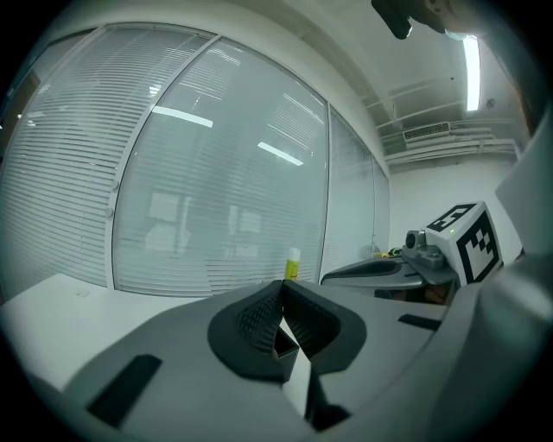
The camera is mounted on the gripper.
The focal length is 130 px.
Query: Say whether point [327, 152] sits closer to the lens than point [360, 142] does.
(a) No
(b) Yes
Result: b
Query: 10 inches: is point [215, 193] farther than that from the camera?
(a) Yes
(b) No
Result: a
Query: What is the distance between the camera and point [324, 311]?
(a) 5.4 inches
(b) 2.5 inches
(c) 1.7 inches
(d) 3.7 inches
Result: b
